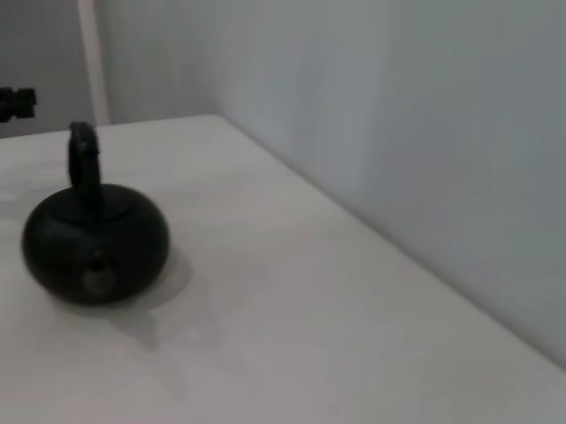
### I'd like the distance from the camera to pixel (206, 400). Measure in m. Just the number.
0.403

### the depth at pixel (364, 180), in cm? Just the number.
62.8

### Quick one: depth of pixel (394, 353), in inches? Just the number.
17.7

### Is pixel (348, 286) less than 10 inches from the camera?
No

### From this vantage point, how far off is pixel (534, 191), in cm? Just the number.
44.9

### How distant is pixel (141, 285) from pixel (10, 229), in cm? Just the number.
20.7

